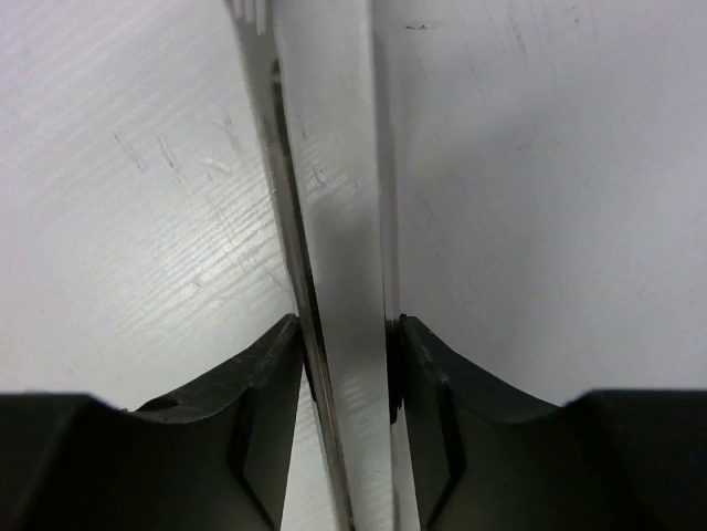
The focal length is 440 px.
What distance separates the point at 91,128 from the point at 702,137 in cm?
19.3

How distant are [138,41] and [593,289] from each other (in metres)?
0.17

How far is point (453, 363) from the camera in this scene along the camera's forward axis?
98 mm

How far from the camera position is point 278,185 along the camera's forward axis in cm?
14.1

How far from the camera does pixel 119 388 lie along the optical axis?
15.7 cm

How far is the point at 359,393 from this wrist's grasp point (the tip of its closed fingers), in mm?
24

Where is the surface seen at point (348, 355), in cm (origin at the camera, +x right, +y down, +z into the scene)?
(0.0, 3.1, 14.7)

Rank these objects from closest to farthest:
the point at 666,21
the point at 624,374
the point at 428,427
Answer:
the point at 428,427, the point at 666,21, the point at 624,374

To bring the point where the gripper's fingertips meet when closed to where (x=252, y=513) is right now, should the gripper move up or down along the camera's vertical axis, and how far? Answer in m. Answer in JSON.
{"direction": "down", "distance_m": 0.026}

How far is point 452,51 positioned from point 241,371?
110 millimetres

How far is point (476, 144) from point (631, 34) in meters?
0.06

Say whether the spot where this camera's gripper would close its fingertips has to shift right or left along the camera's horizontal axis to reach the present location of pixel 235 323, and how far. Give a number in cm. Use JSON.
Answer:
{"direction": "left", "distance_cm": 3.9}

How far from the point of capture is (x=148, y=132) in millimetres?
138

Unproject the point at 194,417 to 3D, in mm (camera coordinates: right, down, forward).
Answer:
(-23, 23, 65)

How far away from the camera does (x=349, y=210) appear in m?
0.14

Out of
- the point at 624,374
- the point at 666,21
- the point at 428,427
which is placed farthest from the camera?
the point at 624,374

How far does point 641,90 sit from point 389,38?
0.08m

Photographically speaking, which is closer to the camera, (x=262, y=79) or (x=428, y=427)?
(x=428, y=427)

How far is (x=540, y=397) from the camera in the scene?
153 millimetres

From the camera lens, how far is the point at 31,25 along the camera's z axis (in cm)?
13.3

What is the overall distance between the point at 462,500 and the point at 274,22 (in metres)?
0.13

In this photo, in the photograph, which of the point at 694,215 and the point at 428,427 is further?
the point at 694,215

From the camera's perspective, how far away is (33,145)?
14.0 cm

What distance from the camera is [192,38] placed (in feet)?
0.43

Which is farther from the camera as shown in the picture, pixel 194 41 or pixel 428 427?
pixel 194 41

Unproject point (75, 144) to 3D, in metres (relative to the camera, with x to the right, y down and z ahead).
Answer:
(-0.089, -0.039, 0.140)

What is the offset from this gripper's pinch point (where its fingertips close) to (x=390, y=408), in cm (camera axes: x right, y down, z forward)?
(1.4, 2.9, 0.1)
